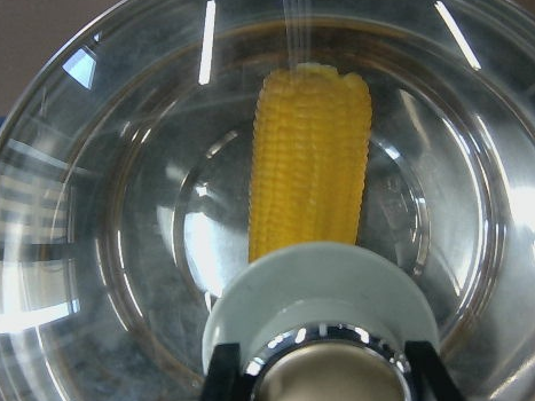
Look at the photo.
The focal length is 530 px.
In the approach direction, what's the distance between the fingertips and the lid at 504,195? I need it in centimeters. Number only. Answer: 8.4
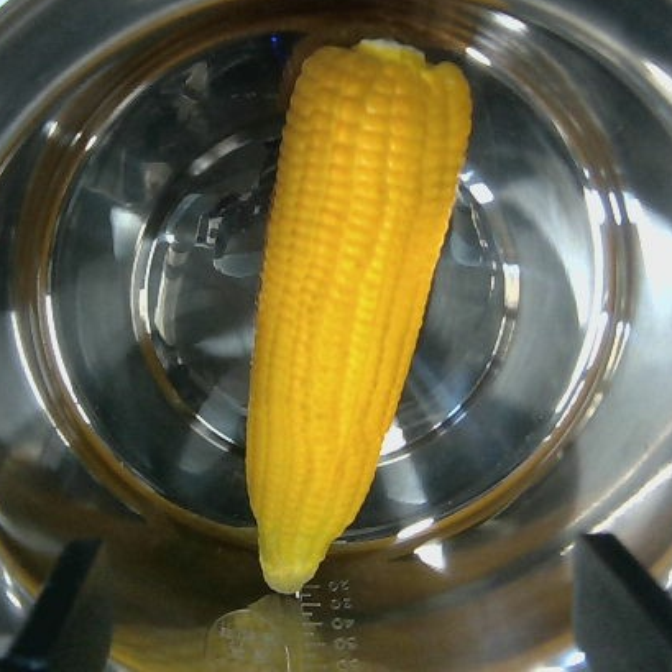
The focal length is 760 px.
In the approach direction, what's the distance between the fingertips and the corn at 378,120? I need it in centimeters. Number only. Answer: 4.0
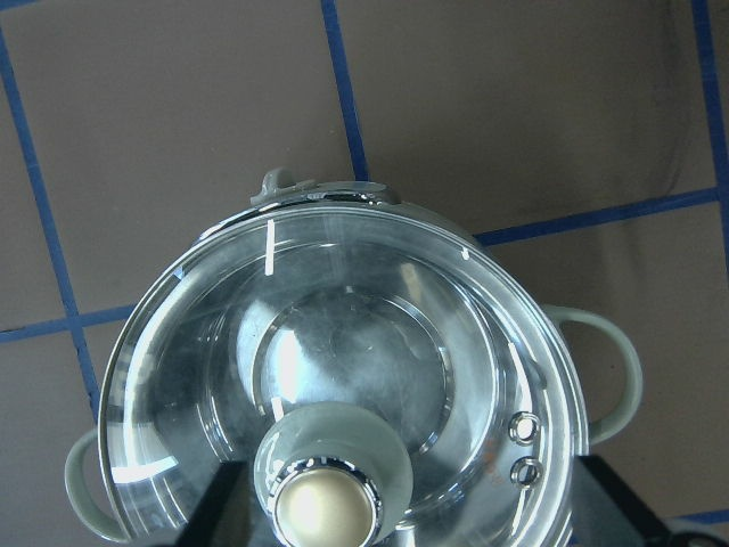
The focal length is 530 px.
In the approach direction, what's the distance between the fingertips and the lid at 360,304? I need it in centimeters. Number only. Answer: 15.1
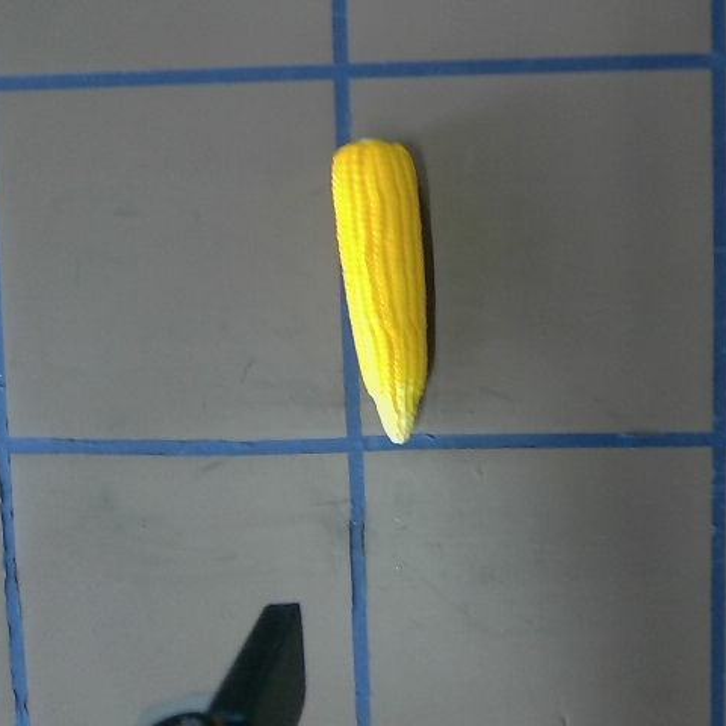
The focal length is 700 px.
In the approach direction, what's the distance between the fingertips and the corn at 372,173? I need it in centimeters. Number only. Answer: 26.9
